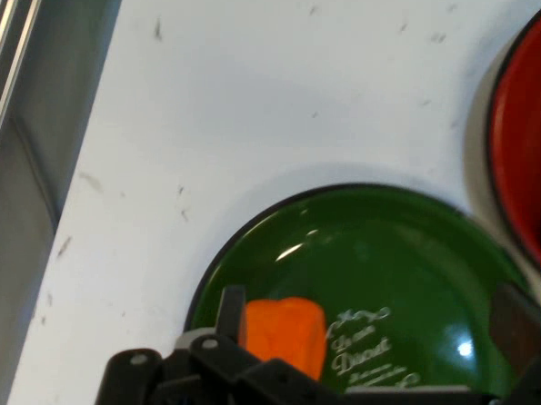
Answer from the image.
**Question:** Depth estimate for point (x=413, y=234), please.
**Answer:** It's about 36.0 cm away.

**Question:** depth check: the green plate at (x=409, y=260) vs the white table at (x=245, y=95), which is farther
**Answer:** The white table, by depth.

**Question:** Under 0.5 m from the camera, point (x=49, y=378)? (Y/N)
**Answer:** Y

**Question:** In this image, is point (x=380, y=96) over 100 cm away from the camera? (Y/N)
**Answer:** N

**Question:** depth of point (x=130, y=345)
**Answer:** Its depth is about 39.5 cm.

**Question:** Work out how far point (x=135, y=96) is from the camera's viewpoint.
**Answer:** Somewhere near 44.3 cm.

